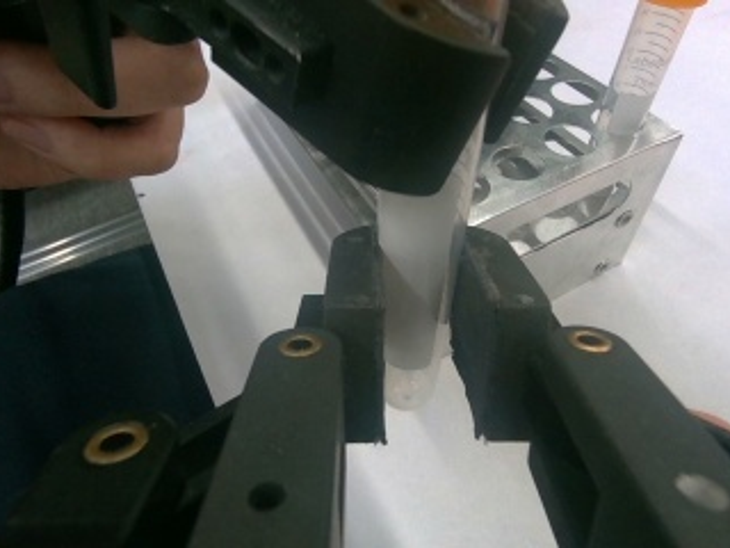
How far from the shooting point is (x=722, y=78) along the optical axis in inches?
12.63

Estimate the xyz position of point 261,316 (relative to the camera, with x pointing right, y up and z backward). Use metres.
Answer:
(-0.048, -0.020, -0.233)

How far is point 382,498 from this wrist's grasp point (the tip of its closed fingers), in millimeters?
97

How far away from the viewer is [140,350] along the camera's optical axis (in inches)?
10.31

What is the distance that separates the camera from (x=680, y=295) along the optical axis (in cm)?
21.7

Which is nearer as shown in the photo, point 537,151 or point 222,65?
point 222,65

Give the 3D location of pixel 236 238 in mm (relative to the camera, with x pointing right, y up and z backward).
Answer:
(-68, 19, -267)

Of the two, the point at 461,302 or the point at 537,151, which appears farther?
the point at 537,151

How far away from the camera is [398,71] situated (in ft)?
0.186

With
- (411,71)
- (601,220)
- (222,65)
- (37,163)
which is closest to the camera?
(411,71)

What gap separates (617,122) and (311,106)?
0.151 metres

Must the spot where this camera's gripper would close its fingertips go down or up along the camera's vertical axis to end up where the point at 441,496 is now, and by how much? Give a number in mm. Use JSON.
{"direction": "down", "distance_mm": 72}

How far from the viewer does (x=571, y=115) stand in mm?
186

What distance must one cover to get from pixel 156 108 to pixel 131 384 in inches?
6.27

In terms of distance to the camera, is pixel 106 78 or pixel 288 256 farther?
pixel 288 256

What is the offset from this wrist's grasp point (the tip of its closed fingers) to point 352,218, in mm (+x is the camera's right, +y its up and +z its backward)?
(-19, 36, -154)

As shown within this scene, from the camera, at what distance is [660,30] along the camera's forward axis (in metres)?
0.152

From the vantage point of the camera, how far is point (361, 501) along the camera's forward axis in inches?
6.90

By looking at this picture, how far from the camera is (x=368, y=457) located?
0.606 feet

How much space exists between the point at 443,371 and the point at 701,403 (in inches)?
3.90

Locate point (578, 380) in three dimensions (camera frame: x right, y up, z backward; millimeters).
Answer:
(28, -14, -65)

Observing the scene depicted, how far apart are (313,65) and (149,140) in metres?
0.105

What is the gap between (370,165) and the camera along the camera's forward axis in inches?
2.63

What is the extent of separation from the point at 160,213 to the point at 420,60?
259mm

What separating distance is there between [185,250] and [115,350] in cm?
6.4

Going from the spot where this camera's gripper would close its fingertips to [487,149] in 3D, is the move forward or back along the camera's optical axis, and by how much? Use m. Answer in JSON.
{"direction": "forward", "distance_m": 0.066}

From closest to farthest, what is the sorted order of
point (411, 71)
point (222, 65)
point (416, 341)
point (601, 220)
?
point (411, 71) → point (222, 65) → point (416, 341) → point (601, 220)
